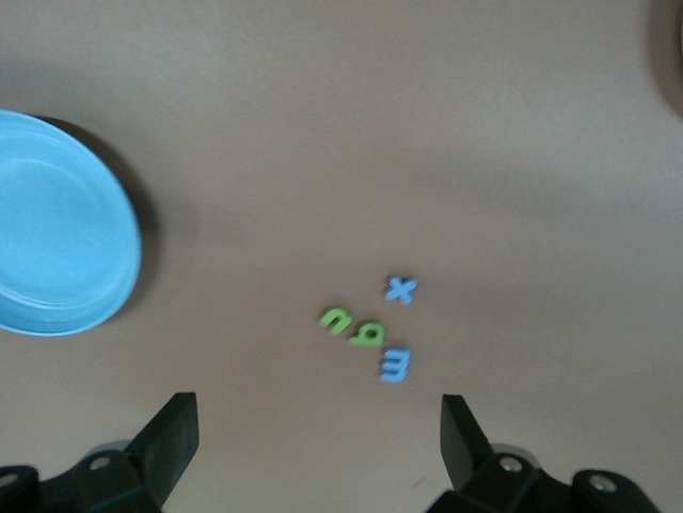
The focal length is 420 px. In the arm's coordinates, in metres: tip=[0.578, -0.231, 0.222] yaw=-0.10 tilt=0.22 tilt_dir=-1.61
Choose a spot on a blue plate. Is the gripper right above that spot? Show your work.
Blue plate: at (69, 234)
Going straight down, the gripper lands at: (329, 252)
Gap right in the picture ~ -0.235 m
Gap up in the picture ~ 0.025 m
Picture right, in the arm's axes = (cos(yaw), sin(yaw)) = (cos(-0.10), sin(-0.10)) = (0.995, -0.100)
Picture up, in the arm's axes = (-sin(yaw), cos(yaw)) = (0.100, 0.995)
Move = gap right * picture right + gap up * picture up = -0.235 * (0.995, -0.100) + 0.025 * (0.100, 0.995) = (-0.231, 0.048) m
New position = tip + move = (0.578, -0.231) + (-0.231, 0.048) = (0.347, -0.183) m
Length of the move = sqrt((-0.231)**2 + 0.048**2) = 0.236 m
Lined up (within 0.02 m)? 0.236 >= 0.02, so no
